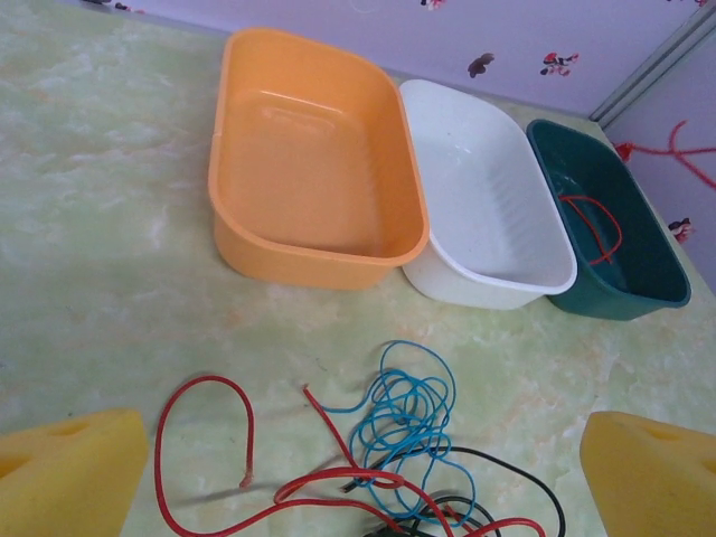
In the comparison between the shallow orange plastic tray at [317, 195] and the dark green plastic tray at [642, 282], the closer to the camera is the shallow orange plastic tray.
The width across the shallow orange plastic tray at [317, 195] works out to 6.4 in.
The image puts the white plastic tray at [498, 252] at a depth of 18.2 in.
